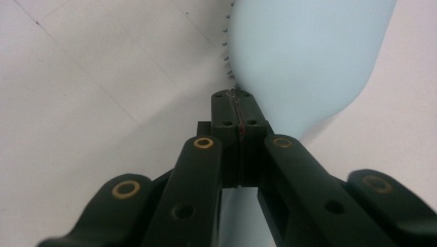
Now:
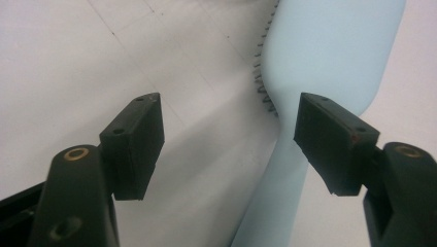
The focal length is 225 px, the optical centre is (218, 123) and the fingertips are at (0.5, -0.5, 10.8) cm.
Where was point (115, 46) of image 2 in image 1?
[43, 40]
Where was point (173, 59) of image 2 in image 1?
[120, 49]
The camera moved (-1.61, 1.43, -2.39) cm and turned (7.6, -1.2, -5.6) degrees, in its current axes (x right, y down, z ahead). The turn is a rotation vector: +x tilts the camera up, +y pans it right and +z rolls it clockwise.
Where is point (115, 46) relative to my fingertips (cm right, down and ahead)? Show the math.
In image 1: (43, 40)
Lens distortion: small
With the camera's turn undone = (43, 40) rotated by (-7.6, 1.2, 5.6) degrees = (65, 58)
Shift in x = 65 - 115 = -50 px
Pixels from centre = 65 - 218 = -153 px
Depth = (focal length * move right - pixels from centre * move ahead) / shift = (225 * (-1.61) - (-153) * (-2.39)) / (-50) = (-362.25 - 365.67) / (-50) = -727.92 / (-50) = 14.6 cm
Right of the camera = (x - centre x) * depth / focal length = (115 - 218) * 14.6 / 225 = -6.7 cm
Down from the camera = (y - centre y) * depth / focal length = (46 - 123) * 14.6 / 225 = -5.0 cm
From the fingertips = (right, down, depth) - fingertips = (-6.7, -5.0, 14.6) - (0.5, -0.5, 10.8) = (-7.2, -4.5, 3.8) cm
Is that point where the fingertips would close? no
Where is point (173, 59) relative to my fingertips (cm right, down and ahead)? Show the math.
In image 1: (120, 49)
Lens distortion: small
With the camera's turn undone = (120, 49) rotated by (-7.6, 1.2, 5.6) degrees = (135, 73)
Shift in x = 135 - 173 = -38 px
Pixels from centre = 135 - 218 = -83 px
Depth = (focal length * move right - pixels from centre * move ahead) / shift = (225 * (-1.61) - (-83) * (-2.39)) / (-38) = (-362.25 - 198.37) / (-38) = -560.62 / (-38) = 14.8 cm
Right of the camera = (x - centre x) * depth / focal length = (173 - 218) * 14.8 / 225 = -3.0 cm
Down from the camera = (y - centre y) * depth / focal length = (59 - 123) * 14.8 / 225 = -4.2 cm
From the fingertips = (right, down, depth) - fingertips = (-3.0, -4.2, 14.8) - (0.5, -0.5, 10.8) = (-3.5, -3.7, 4.0) cm
Is that point where the fingertips would close? no
